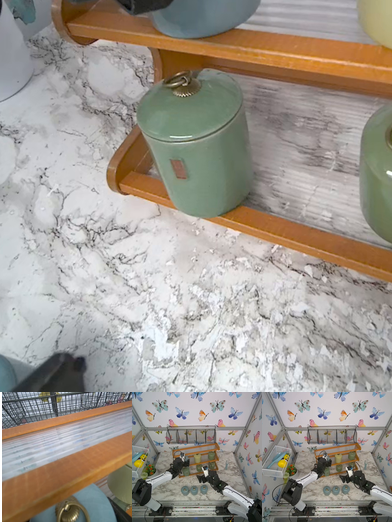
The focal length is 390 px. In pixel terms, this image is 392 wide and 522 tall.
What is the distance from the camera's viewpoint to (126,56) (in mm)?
527

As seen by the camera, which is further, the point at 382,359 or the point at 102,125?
the point at 102,125

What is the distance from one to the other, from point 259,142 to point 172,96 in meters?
0.128

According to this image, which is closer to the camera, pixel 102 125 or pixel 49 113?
pixel 102 125

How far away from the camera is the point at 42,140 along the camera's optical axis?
0.482 metres

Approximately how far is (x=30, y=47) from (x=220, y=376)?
0.522 metres

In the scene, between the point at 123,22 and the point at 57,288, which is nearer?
the point at 123,22

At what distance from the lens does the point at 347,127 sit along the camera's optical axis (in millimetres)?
357

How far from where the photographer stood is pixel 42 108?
516 mm

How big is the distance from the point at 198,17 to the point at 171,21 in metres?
0.018

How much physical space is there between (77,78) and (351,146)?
1.189 feet

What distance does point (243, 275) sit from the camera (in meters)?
0.320

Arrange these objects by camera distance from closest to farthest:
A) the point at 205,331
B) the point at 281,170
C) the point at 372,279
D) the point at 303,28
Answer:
the point at 303,28, the point at 372,279, the point at 205,331, the point at 281,170

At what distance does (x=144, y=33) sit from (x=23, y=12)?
1.727 feet

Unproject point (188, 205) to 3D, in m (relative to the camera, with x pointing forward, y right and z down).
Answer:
(0.317, -0.003, 0.005)

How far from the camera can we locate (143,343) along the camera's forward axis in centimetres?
31.8

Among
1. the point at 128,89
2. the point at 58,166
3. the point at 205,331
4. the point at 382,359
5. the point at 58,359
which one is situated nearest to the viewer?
the point at 58,359

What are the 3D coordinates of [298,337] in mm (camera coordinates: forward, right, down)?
(283, 76, 93)

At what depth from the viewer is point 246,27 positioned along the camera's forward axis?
238 millimetres

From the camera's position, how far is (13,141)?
49.4cm

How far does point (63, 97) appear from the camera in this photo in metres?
0.516

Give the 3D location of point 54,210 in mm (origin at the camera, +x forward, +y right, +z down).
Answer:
(418, -135, 10)

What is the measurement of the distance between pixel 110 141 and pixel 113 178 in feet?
0.296
